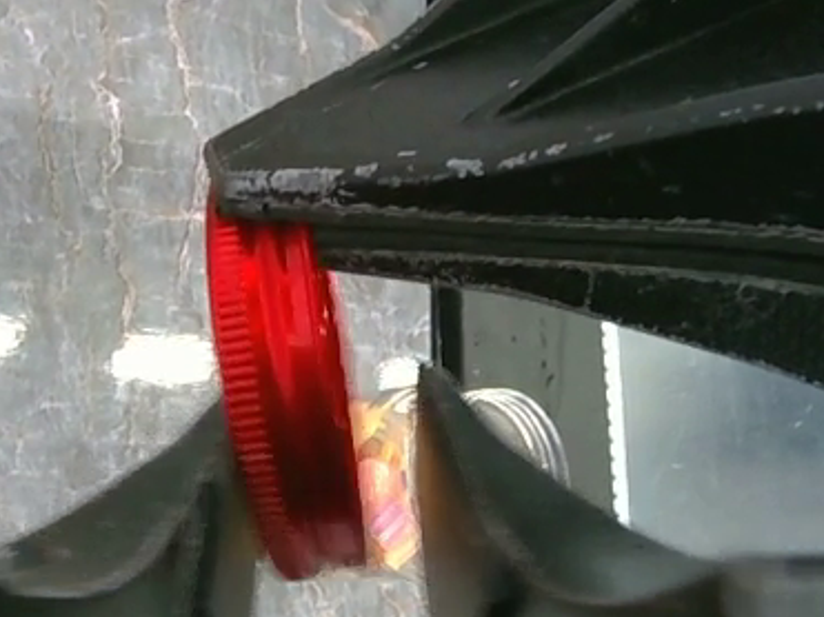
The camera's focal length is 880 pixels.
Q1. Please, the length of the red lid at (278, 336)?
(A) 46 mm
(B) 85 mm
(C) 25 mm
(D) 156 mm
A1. (A)

